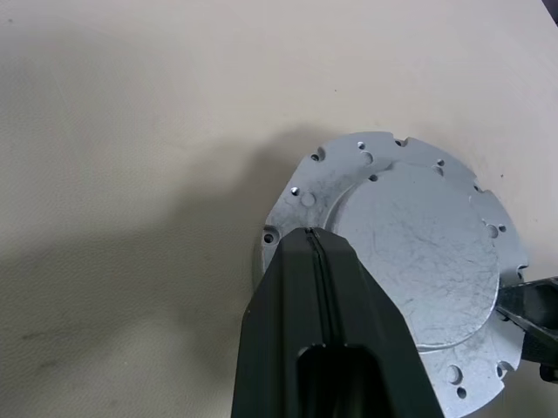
### Tell me the distance between the camera and the lid @ (411, 262). Use meters. No need to be exact. Leave out the unit.
0.11

### Tell me the distance between the camera and pixel (459, 246). Use meters. No need to be exact. Leave out the unit.
0.11

### Tell me the distance between the camera and pixel (50, 338). Use meters. No need to be exact. Leave out the unit.
0.09

### Tell me the distance between the camera and pixel (479, 306). Use meters. No need to be exact. Leave out the unit.
0.11

### Tell me the distance between the camera and pixel (100, 43). Use meters. No need to be exact. Leave out the unit.
0.13

